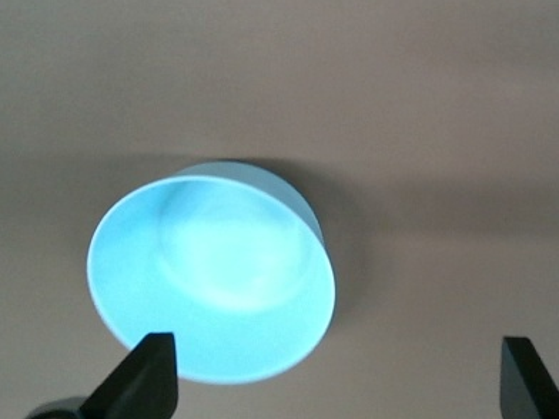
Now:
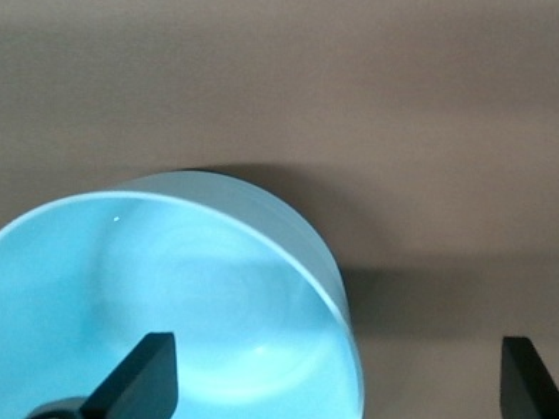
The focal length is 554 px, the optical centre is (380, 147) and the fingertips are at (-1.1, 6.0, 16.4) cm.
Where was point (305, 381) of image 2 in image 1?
[297, 294]
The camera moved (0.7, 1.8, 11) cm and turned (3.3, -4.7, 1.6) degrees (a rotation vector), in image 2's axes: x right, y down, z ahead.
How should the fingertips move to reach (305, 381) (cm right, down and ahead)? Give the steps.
Same point in image 1: (297, 294)
Lens distortion: small
Without the rotation = (297, 294) rotated by (-3.3, 4.7, -1.6) degrees = (347, 329)
Disparity in y = 329 - 381 = -52 px
Pixels from centre = 329 - 147 = 182 px
Depth = (focal length * move down - pixels from centre * move ahead) / disparity = (554 * 1.8 - 182 * 11) / (-52) = (997.2 - 2002) / (-52) = -1004.8 / (-52) = 19.3 cm
Right of the camera = (x - centre x) * depth / focal length = (305 - 380) * 19.3 / 554 = -2.6 cm
Down from the camera = (y - centre y) * depth / focal length = (381 - 147) * 19.3 / 554 = 8.2 cm
Offset = (right, down, depth) - fingertips = (-2.6, 8.2, 19.3) - (-1.1, 6.0, 16.4) = (-1.5, 2.2, 2.9) cm
Is that point where the fingertips would close? no
